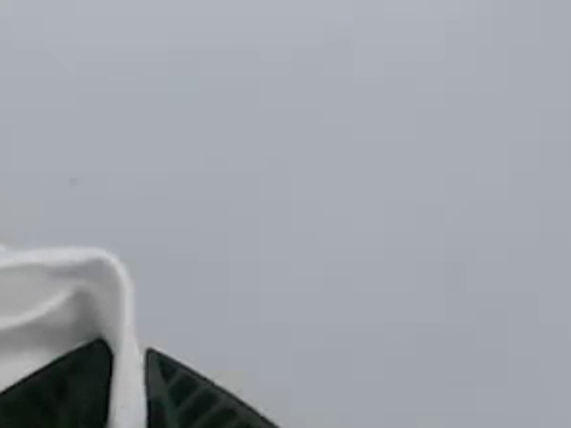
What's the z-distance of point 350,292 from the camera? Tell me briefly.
Maybe 331 mm.
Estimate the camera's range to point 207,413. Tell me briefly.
I'd estimate 109 mm.
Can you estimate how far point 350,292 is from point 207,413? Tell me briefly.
The distance is about 225 mm.
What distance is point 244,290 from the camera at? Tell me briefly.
I'd estimate 334 mm.
